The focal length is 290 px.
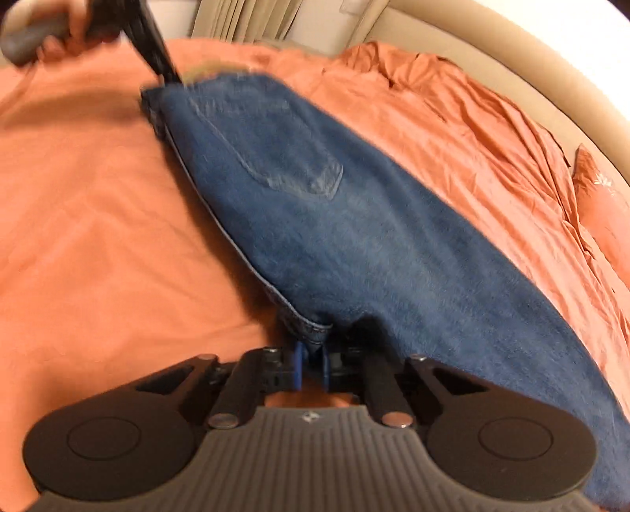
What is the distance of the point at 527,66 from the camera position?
76.2 centimetres

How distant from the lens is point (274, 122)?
0.262 meters

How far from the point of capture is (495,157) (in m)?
0.696

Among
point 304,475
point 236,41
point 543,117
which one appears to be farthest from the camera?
point 236,41

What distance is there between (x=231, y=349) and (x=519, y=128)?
1.003 metres

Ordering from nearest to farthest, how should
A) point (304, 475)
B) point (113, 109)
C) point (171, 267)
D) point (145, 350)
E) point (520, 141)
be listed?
point (304, 475)
point (145, 350)
point (171, 267)
point (113, 109)
point (520, 141)

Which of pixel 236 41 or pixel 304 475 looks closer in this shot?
pixel 304 475

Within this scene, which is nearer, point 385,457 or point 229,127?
point 385,457

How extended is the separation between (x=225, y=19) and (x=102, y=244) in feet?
4.818

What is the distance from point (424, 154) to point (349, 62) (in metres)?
0.722

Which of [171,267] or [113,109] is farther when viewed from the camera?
[113,109]

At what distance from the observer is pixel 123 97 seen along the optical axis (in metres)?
0.249

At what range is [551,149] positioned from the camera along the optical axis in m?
0.687

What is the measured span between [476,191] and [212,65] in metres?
0.503

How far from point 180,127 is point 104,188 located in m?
0.079

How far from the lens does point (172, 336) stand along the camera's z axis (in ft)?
0.421

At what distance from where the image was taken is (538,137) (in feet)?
2.245

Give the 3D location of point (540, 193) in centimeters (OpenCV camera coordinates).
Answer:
(66.7, -20.9, 66.5)

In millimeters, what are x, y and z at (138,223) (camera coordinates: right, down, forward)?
(-114, -25, 161)

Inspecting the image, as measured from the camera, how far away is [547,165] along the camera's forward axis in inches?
26.70

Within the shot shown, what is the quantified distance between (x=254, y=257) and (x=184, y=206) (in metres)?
0.071

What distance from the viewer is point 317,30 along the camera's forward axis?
128.4cm

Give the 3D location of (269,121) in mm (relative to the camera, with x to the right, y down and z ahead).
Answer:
(-46, -139, 260)
